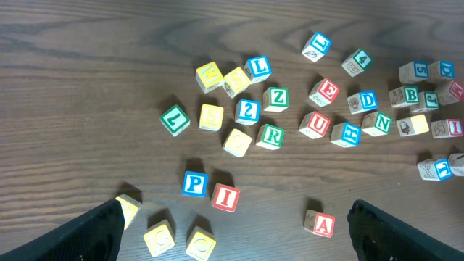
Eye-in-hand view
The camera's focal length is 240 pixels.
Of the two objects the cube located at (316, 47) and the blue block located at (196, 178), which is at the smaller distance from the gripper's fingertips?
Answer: the blue block
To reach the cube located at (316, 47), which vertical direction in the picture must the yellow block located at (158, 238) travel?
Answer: up
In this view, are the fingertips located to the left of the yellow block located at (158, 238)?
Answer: no
